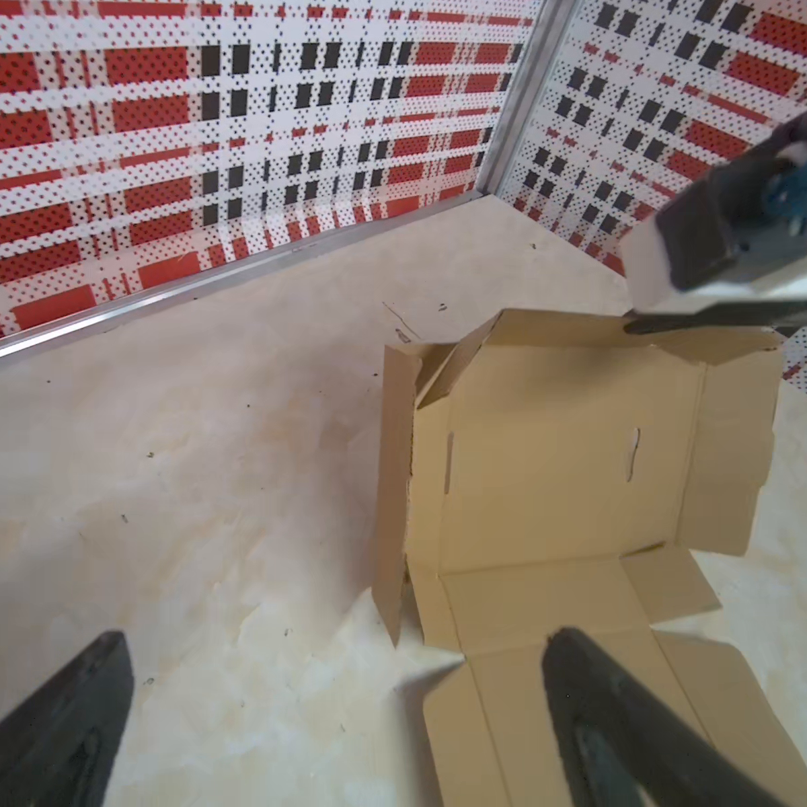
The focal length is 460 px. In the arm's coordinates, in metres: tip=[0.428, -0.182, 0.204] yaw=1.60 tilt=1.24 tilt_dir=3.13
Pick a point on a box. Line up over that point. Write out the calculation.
Box: at (575, 444)
Where the gripper would land: (284, 786)
Error right in the picture ≈ 0.183 m
Error up in the picture ≈ 0.168 m
Picture right, in the arm's axes = (cos(yaw), sin(yaw)) = (cos(1.60), sin(1.60)) = (-0.029, 1.000)
Picture up, in the arm's axes = (-sin(yaw), cos(yaw)) = (-1.000, -0.029)
Move = error right · picture right + error up · picture up = 0.183 · (-0.029, 1.000) + 0.168 · (-1.000, -0.029) = (-0.173, 0.178) m
Target = tip + move = (0.428, -0.182) + (-0.173, 0.178) = (0.255, -0.004) m
Distance to move = √((-0.173)² + 0.178²) = 0.248 m
Already lined up (within 0.02 m)? 0.248 ≥ 0.02, so no
